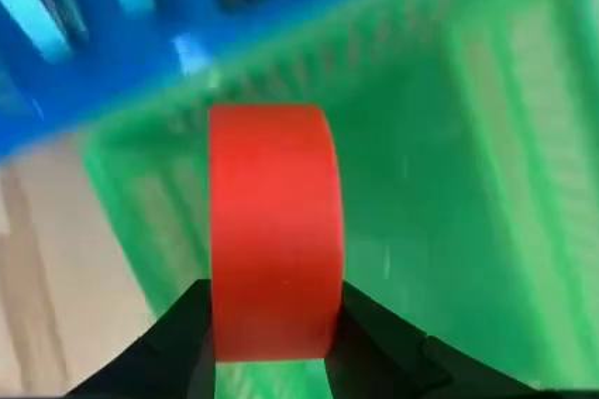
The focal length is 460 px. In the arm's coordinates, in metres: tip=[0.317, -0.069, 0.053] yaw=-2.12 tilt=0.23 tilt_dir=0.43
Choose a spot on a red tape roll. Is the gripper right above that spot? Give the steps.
Red tape roll: pixel (275, 229)
Where the gripper would land: (277, 303)
Offset right in the picture ≈ 0.000 m
Offset up in the picture ≈ 0.022 m
Picture right, in the arm's axes = (cos(yaw), sin(yaw)) = (cos(-2.12), sin(-2.12)) = (-0.522, -0.853)
Picture up, in the arm's axes = (-sin(yaw), cos(yaw)) = (0.853, -0.522)
Move = offset right * picture right + offset up * picture up = 0.000 * (-0.522, -0.853) + 0.022 * (0.853, -0.522) = (0.019, -0.011) m
Target = tip + move = (0.317, -0.069) + (0.019, -0.011) = (0.336, -0.080) m
Length of the move = sqrt(0.019^2 + (-0.011)^2) = 0.022 m
Lined up (within 0.02 m)? 0.022 >= 0.02, so no
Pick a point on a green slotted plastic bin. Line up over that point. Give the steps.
Green slotted plastic bin: pixel (489, 186)
Where the gripper would land: (277, 303)
Offset right in the picture ≈ 0.063 m
Offset up in the picture ≈ 0.021 m
Picture right, in the arm's axes = (cos(yaw), sin(yaw)) = (cos(-2.12), sin(-2.12)) = (-0.522, -0.853)
Picture up, in the arm's axes = (-sin(yaw), cos(yaw)) = (0.853, -0.522)
Move = offset right * picture right + offset up * picture up = 0.063 * (-0.522, -0.853) + 0.021 * (0.853, -0.522) = (-0.015, -0.065) m
Target = tip + move = (0.317, -0.069) + (-0.015, -0.065) = (0.302, -0.134) m
Length of the move = sqrt((-0.015)^2 + (-0.065)^2) = 0.067 m
Already lined up (within 0.02 m)? 0.067 >= 0.02, so no
